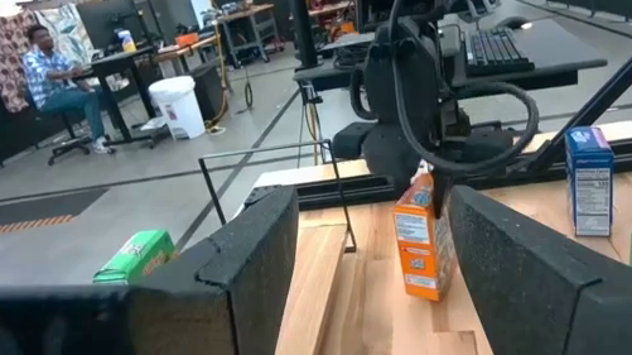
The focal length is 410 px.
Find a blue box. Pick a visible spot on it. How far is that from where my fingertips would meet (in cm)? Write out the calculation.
Where the fingertips would meet: pixel (375, 203), depth ≈ 11.0 cm
Blue box: pixel (591, 158), depth ≈ 48.1 cm
Forward = object depth − fingertip depth = 48.1 − 11.0 = 37.1 cm
Right of the fingertips ≈ 29.0 cm
Down from the fingertips ≈ 1.3 cm
Straight-line distance = √(forward² + right² + down²) = √(37.1² + 29.0² + 1.3²) = 47.1 cm
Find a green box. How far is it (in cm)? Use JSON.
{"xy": [145, 253], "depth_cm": 41.1}
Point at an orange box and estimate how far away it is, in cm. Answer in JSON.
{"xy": [423, 230], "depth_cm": 44.1}
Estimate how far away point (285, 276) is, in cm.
9.0
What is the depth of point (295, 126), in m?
3.801
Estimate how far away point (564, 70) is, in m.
0.970
